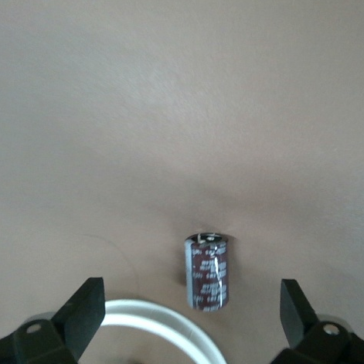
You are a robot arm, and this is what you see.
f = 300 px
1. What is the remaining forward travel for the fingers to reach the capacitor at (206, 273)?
approx. 3.4 centimeters
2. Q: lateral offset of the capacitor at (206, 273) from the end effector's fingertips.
0.7 centimeters right
